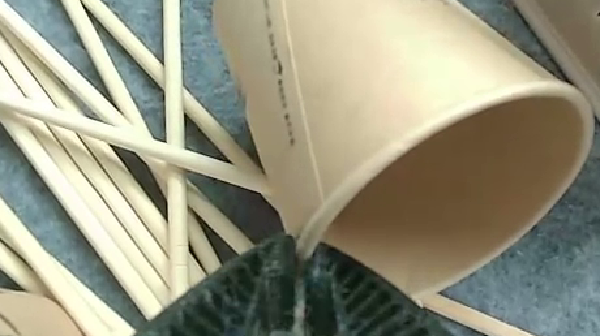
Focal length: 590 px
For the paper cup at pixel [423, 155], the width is 5.7 centimetres.
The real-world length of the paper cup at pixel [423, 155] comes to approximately 10.0 centimetres.
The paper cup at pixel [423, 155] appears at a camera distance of 16.5 centimetres.
